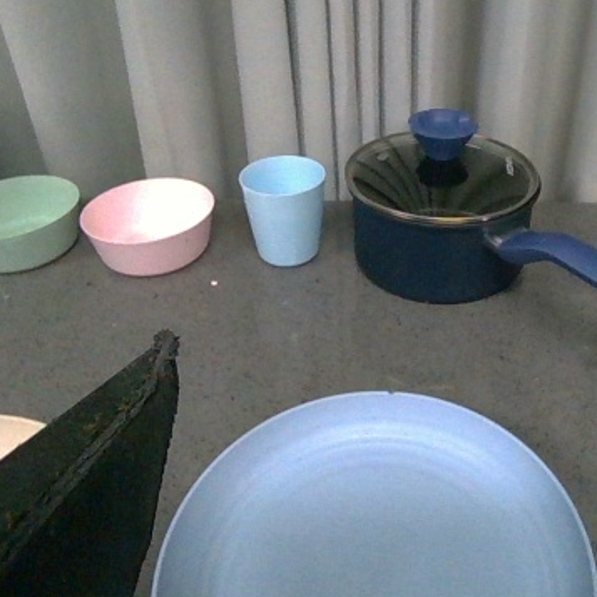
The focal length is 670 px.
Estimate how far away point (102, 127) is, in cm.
71.5
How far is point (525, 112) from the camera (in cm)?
69.8
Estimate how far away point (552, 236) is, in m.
0.495
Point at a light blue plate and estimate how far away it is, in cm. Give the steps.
Pixel: (375, 510)
Endpoints: (184, 500), (569, 500)
Apparent size = 569 − 184 = 385 px
Physical size ≈ 21.1 cm
Depth = focal length × physical size / apparent size = 670 × 21.1 / 385 = 36.7 cm
